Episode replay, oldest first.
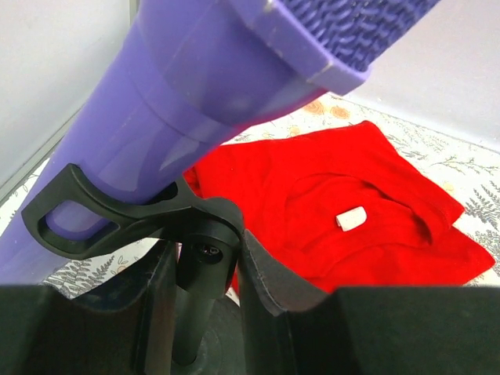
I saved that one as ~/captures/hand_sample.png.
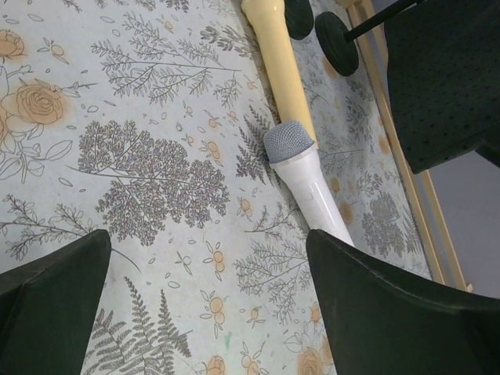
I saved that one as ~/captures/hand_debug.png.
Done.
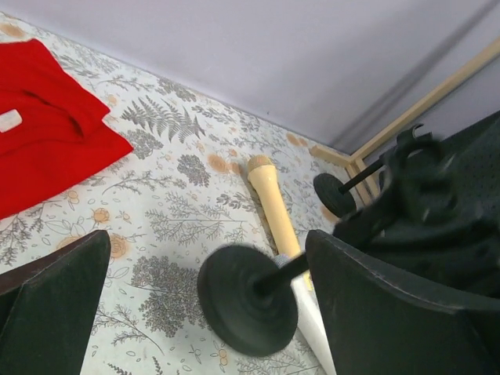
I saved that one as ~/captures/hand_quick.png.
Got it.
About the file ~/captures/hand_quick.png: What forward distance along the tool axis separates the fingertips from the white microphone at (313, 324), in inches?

2.4 inches

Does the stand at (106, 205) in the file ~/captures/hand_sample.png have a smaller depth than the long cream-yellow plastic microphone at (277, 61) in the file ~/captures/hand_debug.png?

Yes

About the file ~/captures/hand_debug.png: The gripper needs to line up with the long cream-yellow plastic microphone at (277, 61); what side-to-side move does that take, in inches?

Right by 2.8 inches

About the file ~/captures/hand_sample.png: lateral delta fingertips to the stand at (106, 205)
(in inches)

Left by 1.2 inches

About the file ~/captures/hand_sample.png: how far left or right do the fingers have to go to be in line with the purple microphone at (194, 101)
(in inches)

Left by 0.1 inches

